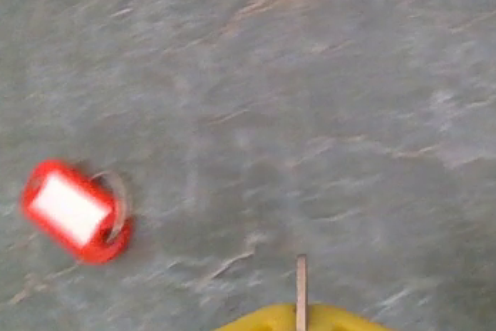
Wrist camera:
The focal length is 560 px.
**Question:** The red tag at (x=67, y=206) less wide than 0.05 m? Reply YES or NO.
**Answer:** YES

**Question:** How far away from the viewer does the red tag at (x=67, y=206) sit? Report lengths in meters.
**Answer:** Estimated at 0.186 m.

